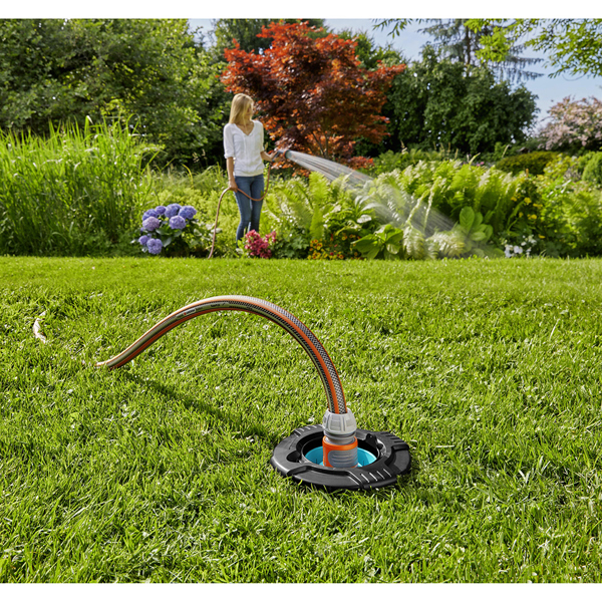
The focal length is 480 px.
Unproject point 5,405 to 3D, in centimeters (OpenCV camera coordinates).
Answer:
(-131, 47, 214)

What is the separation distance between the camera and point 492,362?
8.43 ft

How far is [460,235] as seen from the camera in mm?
5898

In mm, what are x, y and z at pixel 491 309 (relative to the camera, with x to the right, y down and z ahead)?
(1300, 58, 3287)

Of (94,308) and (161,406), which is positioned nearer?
(161,406)

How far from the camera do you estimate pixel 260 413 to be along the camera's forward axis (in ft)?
6.75

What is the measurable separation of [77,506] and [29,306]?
2177 mm

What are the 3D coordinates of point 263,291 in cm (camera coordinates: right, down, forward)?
(-29, -7, 366)

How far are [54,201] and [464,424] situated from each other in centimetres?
536

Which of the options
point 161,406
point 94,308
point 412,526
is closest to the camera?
point 412,526

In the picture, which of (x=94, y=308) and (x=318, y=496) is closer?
(x=318, y=496)

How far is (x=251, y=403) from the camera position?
215 centimetres

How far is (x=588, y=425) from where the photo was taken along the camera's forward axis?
1.92m

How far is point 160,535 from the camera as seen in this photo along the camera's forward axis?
1365 mm

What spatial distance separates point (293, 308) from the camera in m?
3.34

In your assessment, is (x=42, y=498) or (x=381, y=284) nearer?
(x=42, y=498)

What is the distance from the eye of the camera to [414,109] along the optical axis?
1819cm

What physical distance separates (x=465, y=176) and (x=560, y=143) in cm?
1339

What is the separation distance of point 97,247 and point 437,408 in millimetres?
4964

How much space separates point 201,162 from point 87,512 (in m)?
17.9

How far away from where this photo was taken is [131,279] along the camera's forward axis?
3930 millimetres

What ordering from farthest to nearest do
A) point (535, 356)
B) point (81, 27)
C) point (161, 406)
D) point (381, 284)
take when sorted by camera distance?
point (81, 27) → point (381, 284) → point (535, 356) → point (161, 406)

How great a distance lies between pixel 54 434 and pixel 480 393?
6.01 feet
